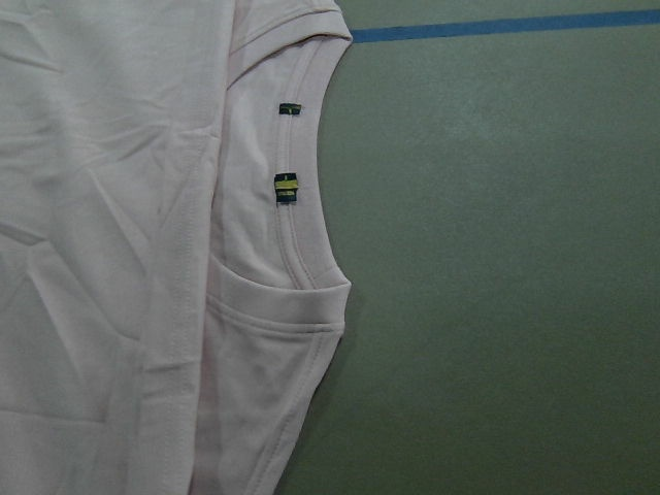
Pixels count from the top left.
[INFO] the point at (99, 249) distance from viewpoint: 26 cm
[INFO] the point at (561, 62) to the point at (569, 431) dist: 20 cm
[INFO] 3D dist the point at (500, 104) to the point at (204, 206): 17 cm
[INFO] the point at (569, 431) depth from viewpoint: 20 cm
